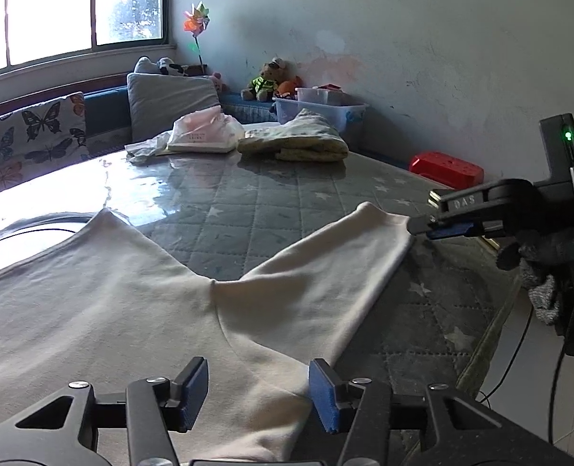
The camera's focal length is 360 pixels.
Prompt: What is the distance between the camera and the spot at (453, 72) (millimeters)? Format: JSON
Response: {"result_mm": 1397}

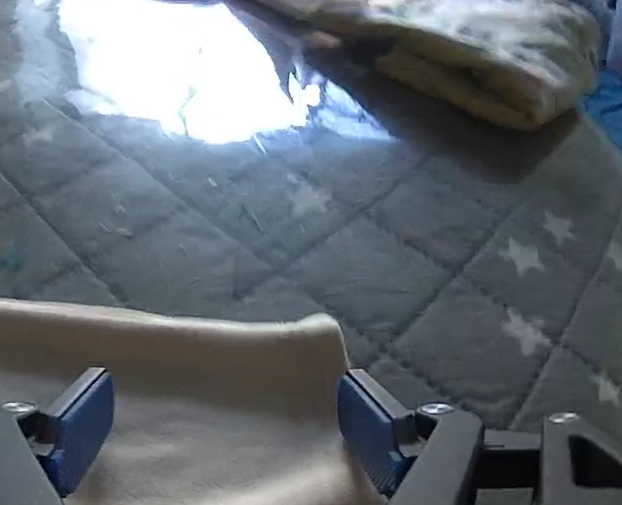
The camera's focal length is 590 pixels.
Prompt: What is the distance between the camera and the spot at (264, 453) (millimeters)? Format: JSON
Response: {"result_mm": 156}

